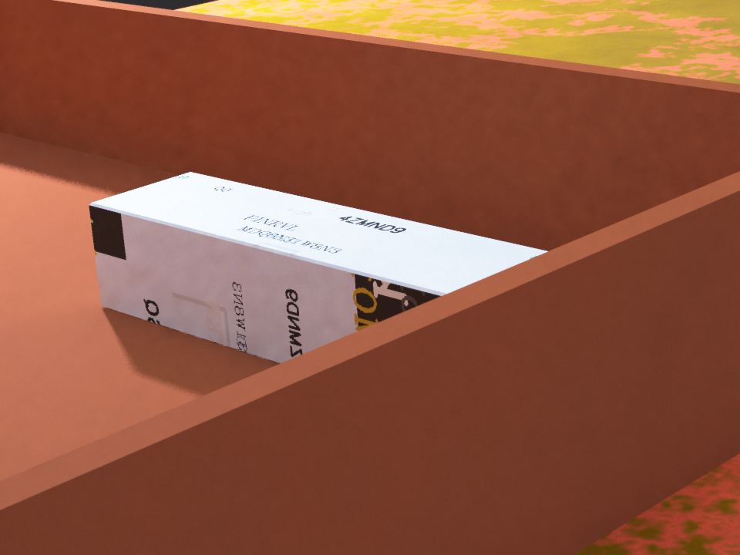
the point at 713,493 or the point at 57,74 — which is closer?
the point at 713,493

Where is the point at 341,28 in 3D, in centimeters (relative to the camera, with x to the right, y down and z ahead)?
(-1.8, -15.9, 107.6)

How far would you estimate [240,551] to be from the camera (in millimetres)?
332

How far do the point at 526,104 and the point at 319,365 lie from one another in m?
0.278

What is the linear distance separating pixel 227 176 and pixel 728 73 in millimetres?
301

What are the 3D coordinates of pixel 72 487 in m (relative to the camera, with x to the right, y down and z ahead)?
(-0.053, 0.037, 0.299)

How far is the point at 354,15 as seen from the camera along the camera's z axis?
111.7 cm

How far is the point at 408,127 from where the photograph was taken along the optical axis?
64.5 centimetres

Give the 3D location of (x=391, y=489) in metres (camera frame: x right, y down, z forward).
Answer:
(0.005, 0.045, 0.361)

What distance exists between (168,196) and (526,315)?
0.231 metres

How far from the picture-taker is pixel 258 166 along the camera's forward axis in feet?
2.349

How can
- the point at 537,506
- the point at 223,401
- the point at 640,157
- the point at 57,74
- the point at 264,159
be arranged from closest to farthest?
the point at 223,401
the point at 537,506
the point at 640,157
the point at 264,159
the point at 57,74

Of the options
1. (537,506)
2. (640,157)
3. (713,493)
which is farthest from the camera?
(640,157)

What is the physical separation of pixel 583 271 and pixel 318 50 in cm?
29.7

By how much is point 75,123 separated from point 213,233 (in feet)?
0.936

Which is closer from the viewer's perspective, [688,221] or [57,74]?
[688,221]

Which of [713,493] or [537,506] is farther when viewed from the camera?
[713,493]

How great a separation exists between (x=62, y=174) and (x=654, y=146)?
1.025ft

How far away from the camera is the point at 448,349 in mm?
365

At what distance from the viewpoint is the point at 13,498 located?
0.960 ft

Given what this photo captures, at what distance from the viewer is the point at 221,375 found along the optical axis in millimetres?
530

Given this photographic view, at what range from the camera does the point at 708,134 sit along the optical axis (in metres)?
0.548

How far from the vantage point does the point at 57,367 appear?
546 millimetres
